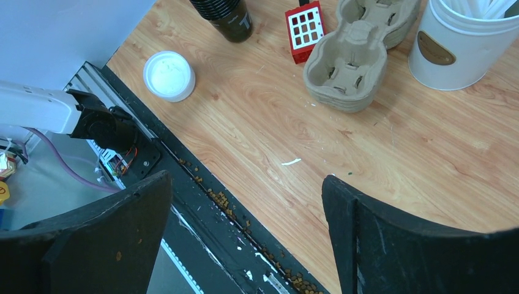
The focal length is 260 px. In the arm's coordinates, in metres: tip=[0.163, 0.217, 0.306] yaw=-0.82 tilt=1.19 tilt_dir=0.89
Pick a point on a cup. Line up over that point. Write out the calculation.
Cup: pixel (462, 43)
Spot straight below the gripper: (316, 207)
Gap right in the picture ~ 0.189 m
Gap up in the picture ~ 0.166 m
Picture right, in the arm's axes = (cos(yaw), sin(yaw)) = (cos(-0.82), sin(-0.82)) = (0.682, -0.731)
Picture up, in the arm's axes = (-sin(yaw), cos(yaw)) = (0.731, 0.682)
Move = gap right * picture right + gap up * picture up = 0.189 * (0.682, -0.731) + 0.166 * (0.731, 0.682) = (0.250, -0.025) m
Goal = tip + move = (0.163, 0.217) + (0.250, -0.025) = (0.413, 0.192) m
Distance to move = sqrt(0.250**2 + (-0.025)**2) = 0.251 m
Lined up to begin with (within 0.02 m)? 0.251 >= 0.02, so no
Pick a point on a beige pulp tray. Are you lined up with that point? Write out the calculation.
Beige pulp tray: pixel (344, 67)
Spot straight below the gripper: (316, 207)
Gap right in the picture ~ 0.066 m
Gap up in the picture ~ 0.211 m
Picture right, in the arm's axes = (cos(yaw), sin(yaw)) = (cos(-0.82), sin(-0.82)) = (0.682, -0.731)
Picture up, in the arm's axes = (-sin(yaw), cos(yaw)) = (0.731, 0.682)
Move = gap right * picture right + gap up * picture up = 0.066 * (0.682, -0.731) + 0.211 * (0.731, 0.682) = (0.199, 0.096) m
Goal = tip + move = (0.163, 0.217) + (0.199, 0.096) = (0.362, 0.313) m
Distance to move = sqrt(0.199**2 + 0.096**2) = 0.221 m
Lined up (within 0.02 m)? 0.221 >= 0.02, so no
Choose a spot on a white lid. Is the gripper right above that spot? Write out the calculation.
White lid: pixel (168, 73)
Spot straight below the gripper: (316, 207)
Gap right in the picture ~ -0.266 m
Gap up in the picture ~ 0.266 m
Picture right, in the arm's axes = (cos(yaw), sin(yaw)) = (cos(-0.82), sin(-0.82)) = (0.682, -0.731)
Picture up, in the arm's axes = (-sin(yaw), cos(yaw)) = (0.731, 0.682)
Move = gap right * picture right + gap up * picture up = -0.266 * (0.682, -0.731) + 0.266 * (0.731, 0.682) = (0.013, 0.376) m
Goal = tip + move = (0.163, 0.217) + (0.013, 0.376) = (0.176, 0.593) m
Distance to move = sqrt(0.013**2 + 0.376**2) = 0.376 m
Lined up (within 0.02 m)? 0.376 >= 0.02, so no
